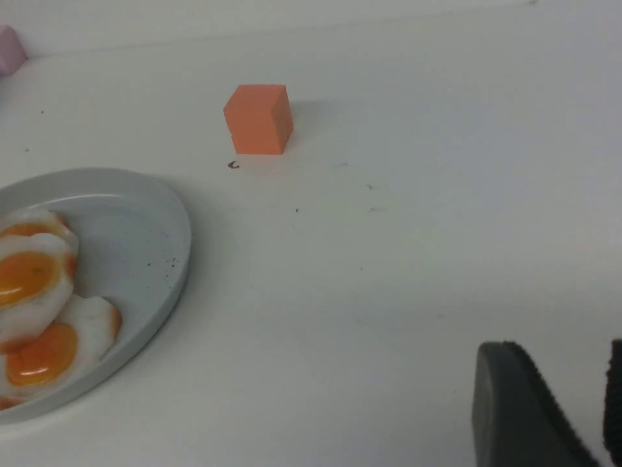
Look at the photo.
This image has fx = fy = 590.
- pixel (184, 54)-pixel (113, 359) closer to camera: Pixel (113, 359)
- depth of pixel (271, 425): 10.2 inches
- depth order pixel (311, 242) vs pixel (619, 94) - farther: Pixel (619, 94)
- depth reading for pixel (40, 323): 12.0 inches
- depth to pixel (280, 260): 13.2 inches
